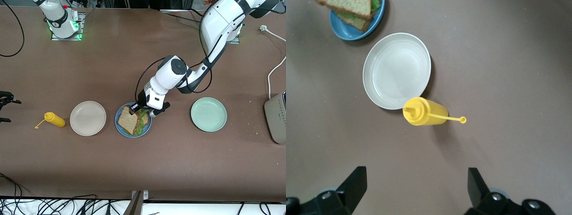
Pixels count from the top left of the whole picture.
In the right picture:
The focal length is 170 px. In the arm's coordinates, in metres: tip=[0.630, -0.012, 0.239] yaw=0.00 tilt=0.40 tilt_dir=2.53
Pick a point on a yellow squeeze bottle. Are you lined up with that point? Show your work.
Yellow squeeze bottle: pixel (424, 111)
Spot straight below the gripper: (460, 145)
Error right in the image ≈ -0.030 m
Error up in the image ≈ 0.067 m
Image right, in the arm's axes = (cos(yaw), sin(yaw)) = (cos(0.00), sin(0.00)) = (1.000, 0.000)
Image up, in the arm's axes = (-sin(yaw), cos(yaw)) = (0.000, 1.000)
Move = error right × image right + error up × image up = -0.030 × (1.000, 0.000) + 0.067 × (0.000, 1.000) = (-0.030, 0.067) m
Target = tip + move = (0.630, -0.012) + (-0.030, 0.067) = (0.600, 0.055) m
Distance to move = √((-0.030)² + 0.067²) = 0.073 m
Lined up (within 0.02 m)? 0.073 ≥ 0.02, so no
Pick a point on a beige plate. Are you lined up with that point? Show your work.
Beige plate: pixel (397, 70)
Spot straight below the gripper: (460, 145)
Error right in the image ≈ -0.160 m
Error up in the image ≈ 0.191 m
Image right, in the arm's axes = (cos(yaw), sin(yaw)) = (cos(0.00), sin(0.00)) = (1.000, 0.000)
Image up, in the arm's axes = (-sin(yaw), cos(yaw)) = (0.000, 1.000)
Move = error right × image right + error up × image up = -0.160 × (1.000, 0.000) + 0.191 × (0.000, 1.000) = (-0.160, 0.191) m
Target = tip + move = (0.630, -0.012) + (-0.160, 0.191) = (0.470, 0.179) m
Distance to move = √((-0.160)² + 0.191²) = 0.249 m
Lined up (within 0.02 m)? 0.249 ≥ 0.02, so no
